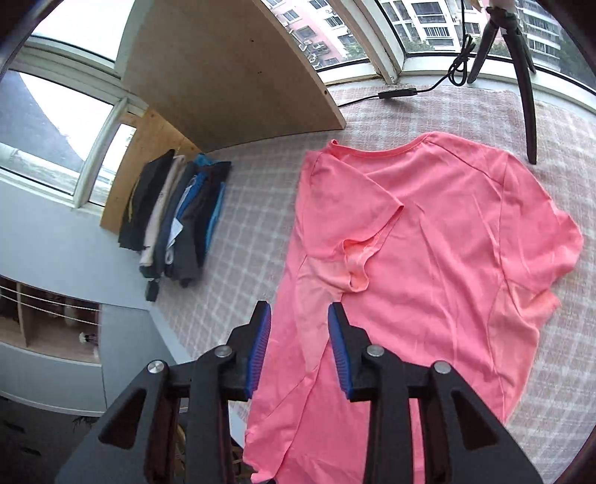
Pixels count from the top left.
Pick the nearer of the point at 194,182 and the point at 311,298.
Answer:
The point at 311,298
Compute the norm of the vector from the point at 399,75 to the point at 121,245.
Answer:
785 mm
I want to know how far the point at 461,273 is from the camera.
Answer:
203 mm
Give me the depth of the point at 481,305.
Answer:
180 mm
